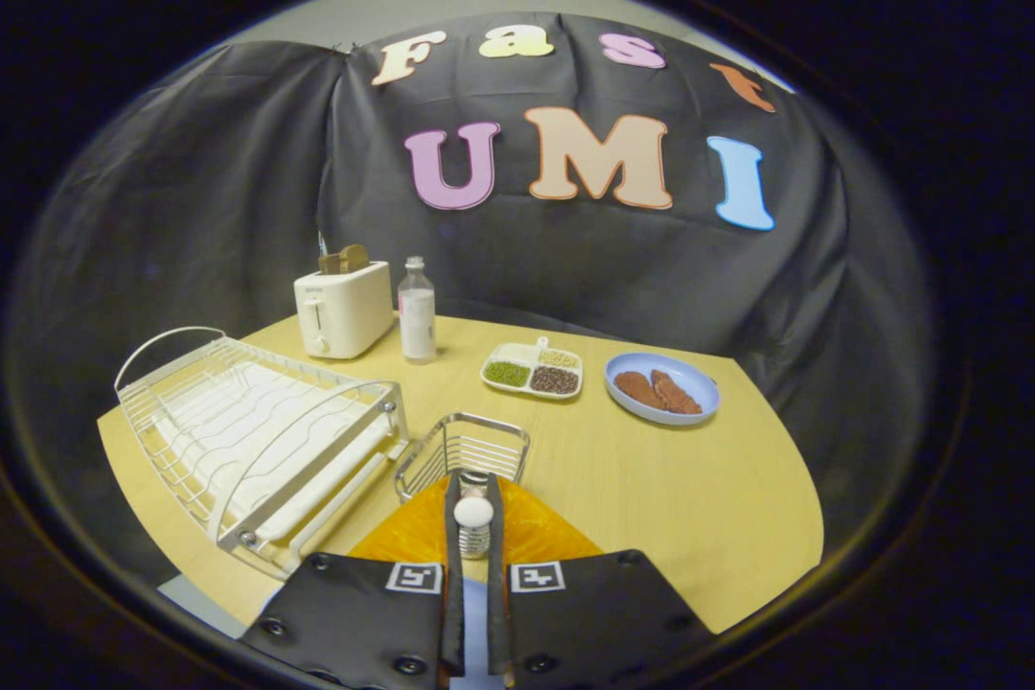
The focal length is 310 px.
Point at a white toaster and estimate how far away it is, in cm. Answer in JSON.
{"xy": [345, 308], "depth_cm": 50.3}
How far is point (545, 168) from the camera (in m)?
0.633
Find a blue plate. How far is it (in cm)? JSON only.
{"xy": [639, 362], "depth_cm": 50.4}
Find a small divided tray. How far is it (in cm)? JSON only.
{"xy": [537, 356], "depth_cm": 54.6}
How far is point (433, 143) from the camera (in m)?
0.686
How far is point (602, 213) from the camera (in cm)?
63.8
